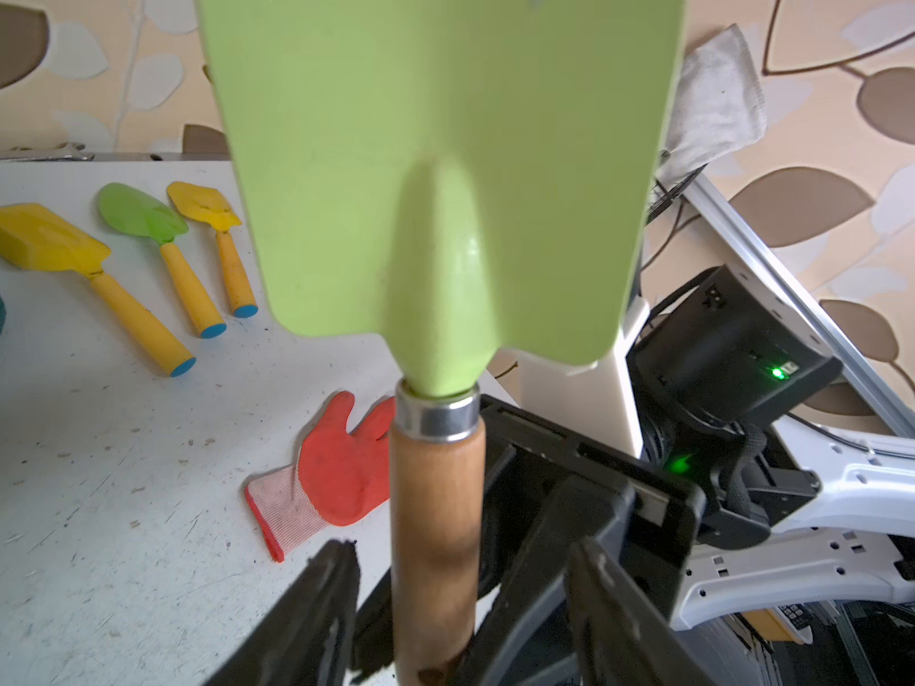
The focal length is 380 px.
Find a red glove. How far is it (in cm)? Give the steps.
Pixel: (341, 461)
Endpoints: (340, 526), (349, 392)
Size in pixels = √((349 - 340)² + (526 - 392)²) = 134 px
True size ≈ 13.7 cm
Depth = focal length · true size / size in pixels = 380 · 13.7 / 134 = 38.9 cm
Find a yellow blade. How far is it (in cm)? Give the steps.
Pixel: (21, 232)
Endpoints: (22, 268), (55, 214)
Size in pixels = √((55 - 22)² + (268 - 214)²) = 63 px
True size ≈ 5.4 cm
Depth = focal length · true size / size in pixels = 380 · 5.4 / 63 = 32.6 cm
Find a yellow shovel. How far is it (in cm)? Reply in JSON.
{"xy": [200, 203], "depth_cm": 46.9}
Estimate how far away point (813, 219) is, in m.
0.49
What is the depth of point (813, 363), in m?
0.15
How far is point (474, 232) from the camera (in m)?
0.07
